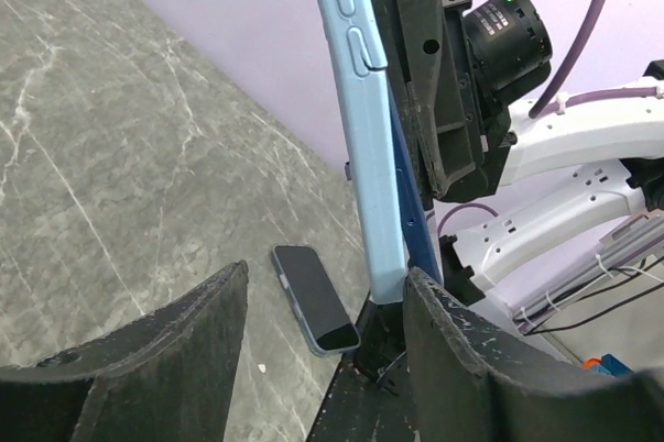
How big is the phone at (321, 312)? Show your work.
Physical size ≈ 14.8 cm
Opposite edges: (291, 245), (339, 352)
Size in pixels = sqrt((339 - 291)^2 + (352 - 245)^2) = 117 px
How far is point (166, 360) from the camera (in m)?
0.081
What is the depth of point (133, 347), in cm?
8.1
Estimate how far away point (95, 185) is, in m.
0.489
